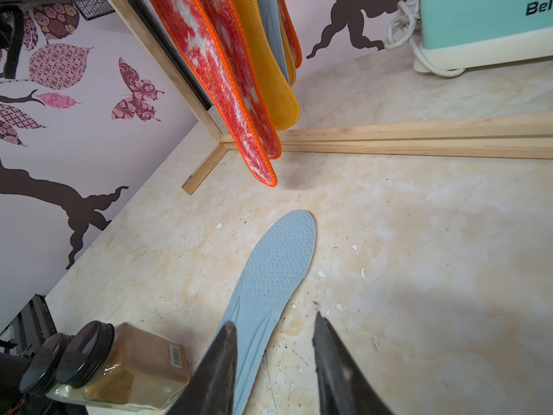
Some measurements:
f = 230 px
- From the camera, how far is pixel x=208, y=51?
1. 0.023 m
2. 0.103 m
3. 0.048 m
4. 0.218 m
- 4
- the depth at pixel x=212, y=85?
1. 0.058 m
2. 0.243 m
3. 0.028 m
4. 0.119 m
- 2
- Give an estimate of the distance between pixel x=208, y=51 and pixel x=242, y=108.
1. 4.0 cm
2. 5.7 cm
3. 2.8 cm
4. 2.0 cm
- 2
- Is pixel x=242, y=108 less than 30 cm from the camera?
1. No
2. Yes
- 2
